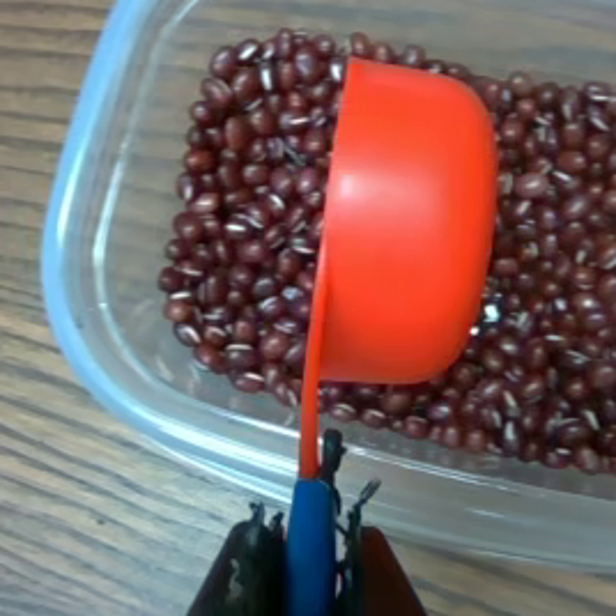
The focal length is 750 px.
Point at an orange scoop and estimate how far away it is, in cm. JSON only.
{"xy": [412, 171], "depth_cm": 12.3}
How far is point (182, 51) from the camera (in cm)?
16.5
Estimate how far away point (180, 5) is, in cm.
15.8
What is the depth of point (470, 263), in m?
0.126
